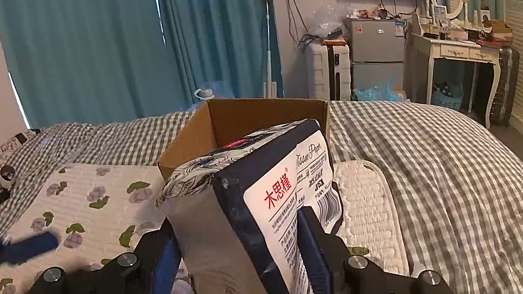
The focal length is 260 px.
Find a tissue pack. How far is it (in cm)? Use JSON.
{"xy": [256, 240], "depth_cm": 8.5}
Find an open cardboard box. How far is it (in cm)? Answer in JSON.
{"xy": [264, 116], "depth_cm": 46.4}
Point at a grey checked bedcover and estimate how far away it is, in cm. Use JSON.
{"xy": [456, 197], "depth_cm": 30.2}
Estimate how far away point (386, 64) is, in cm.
156.7
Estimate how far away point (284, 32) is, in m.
1.987
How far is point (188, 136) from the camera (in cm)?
42.3
